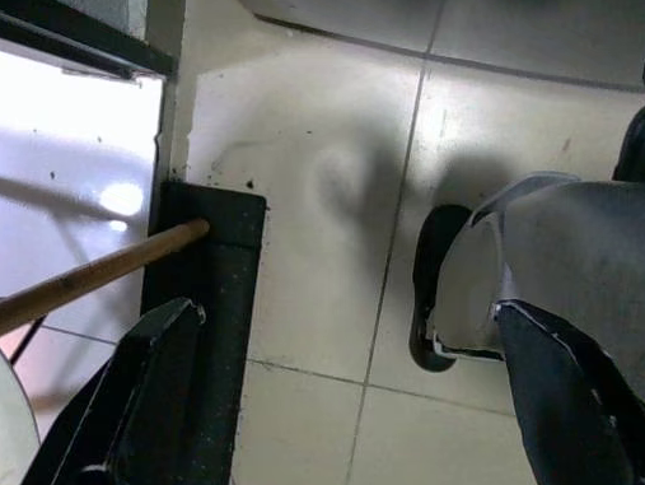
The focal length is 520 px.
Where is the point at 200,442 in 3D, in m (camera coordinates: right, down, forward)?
(-0.156, 0.256, 0.658)

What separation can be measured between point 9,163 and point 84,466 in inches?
26.77

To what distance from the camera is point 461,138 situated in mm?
578

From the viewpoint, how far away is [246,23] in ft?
1.954

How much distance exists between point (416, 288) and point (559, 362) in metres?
0.529

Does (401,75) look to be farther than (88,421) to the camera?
Yes

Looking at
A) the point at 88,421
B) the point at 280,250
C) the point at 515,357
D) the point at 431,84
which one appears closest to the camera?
the point at 88,421

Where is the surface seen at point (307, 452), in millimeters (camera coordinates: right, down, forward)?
(-20, 273, 669)

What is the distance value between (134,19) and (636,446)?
563 mm

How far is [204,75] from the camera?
0.614m

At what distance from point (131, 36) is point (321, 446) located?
1.719 ft

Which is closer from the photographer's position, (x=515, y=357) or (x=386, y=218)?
(x=515, y=357)

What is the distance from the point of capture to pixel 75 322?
2.175 feet

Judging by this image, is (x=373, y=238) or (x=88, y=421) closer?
(x=88, y=421)

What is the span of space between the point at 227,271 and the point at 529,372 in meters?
0.550

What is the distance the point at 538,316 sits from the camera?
10.0cm

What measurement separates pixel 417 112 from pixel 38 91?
44.4 cm

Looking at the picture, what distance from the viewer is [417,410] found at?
63.4 centimetres

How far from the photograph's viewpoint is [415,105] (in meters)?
0.581

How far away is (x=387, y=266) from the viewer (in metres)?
0.615

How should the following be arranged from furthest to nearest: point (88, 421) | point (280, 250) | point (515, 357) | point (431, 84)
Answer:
point (280, 250) > point (431, 84) > point (515, 357) > point (88, 421)

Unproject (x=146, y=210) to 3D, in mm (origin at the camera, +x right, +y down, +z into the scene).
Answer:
(-208, -37, 612)

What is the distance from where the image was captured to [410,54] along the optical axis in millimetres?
563
